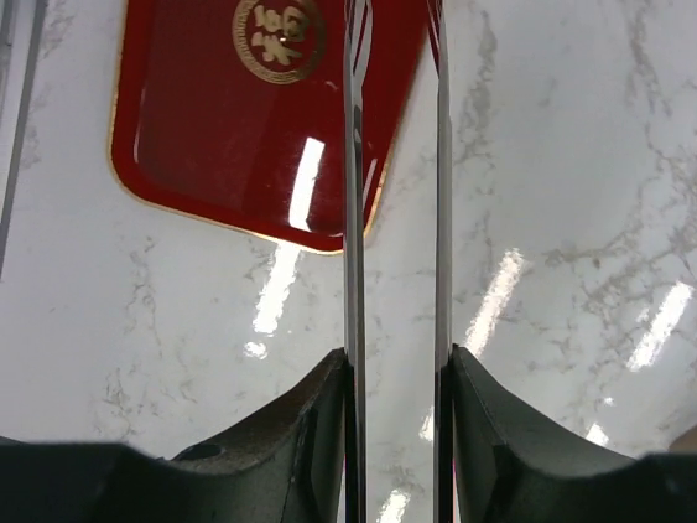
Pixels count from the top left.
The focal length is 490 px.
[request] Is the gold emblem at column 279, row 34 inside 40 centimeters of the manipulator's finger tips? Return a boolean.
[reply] true
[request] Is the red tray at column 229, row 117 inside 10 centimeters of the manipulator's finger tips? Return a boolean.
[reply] false
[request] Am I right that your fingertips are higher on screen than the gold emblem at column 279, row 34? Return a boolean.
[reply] false
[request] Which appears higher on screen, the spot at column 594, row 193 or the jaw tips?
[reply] the spot at column 594, row 193
